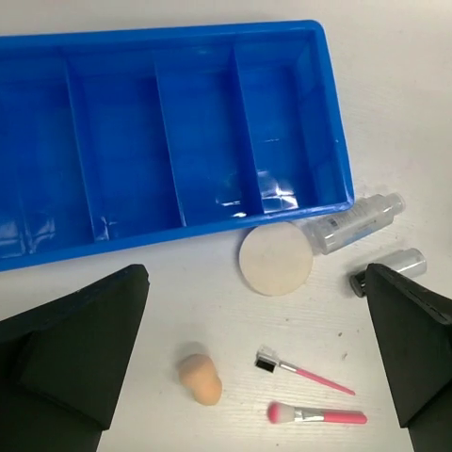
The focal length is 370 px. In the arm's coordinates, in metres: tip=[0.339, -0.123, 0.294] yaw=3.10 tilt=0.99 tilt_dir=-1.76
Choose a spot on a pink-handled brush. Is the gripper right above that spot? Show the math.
Pink-handled brush: pixel (281, 413)
Spot straight below the gripper: (212, 266)
Error right in the image ≈ 0.080 m
Error up in the image ≈ -0.175 m
Image right, in the arm's axes = (cos(yaw), sin(yaw)) = (cos(3.10), sin(3.10)) = (-0.999, 0.042)
Image up, in the arm's axes = (-sin(yaw), cos(yaw)) = (-0.042, -0.999)
Move = error right · image right + error up · image up = 0.080 · (-0.999, 0.042) + (-0.175) · (-0.042, -0.999) = (-0.073, 0.178) m
New position = tip + move = (0.339, -0.123) + (-0.073, 0.178) = (0.266, 0.055) m
Distance to move = √((-0.073)² + 0.178²) = 0.192 m
Lined up (within 0.02 m)? 0.192 ≥ 0.02, so no
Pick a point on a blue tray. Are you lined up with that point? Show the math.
Blue tray: pixel (111, 140)
Spot straight below the gripper: (212, 266)
Error right in the image ≈ -0.112 m
Error up in the image ≈ 0.138 m
Image right, in the arm's axes = (cos(yaw), sin(yaw)) = (cos(3.10), sin(3.10)) = (-0.999, 0.042)
Image up, in the arm's axes = (-sin(yaw), cos(yaw)) = (-0.042, -0.999)
Move = error right · image right + error up · image up = -0.112 · (-0.999, 0.042) + 0.138 · (-0.042, -0.999) = (0.106, -0.143) m
New position = tip + move = (0.339, -0.123) + (0.106, -0.143) = (0.445, -0.266) m
Distance to move = √(0.106² + (-0.143)²) = 0.178 m
Lined up (within 0.02 m)? 0.178 ≥ 0.02, so no
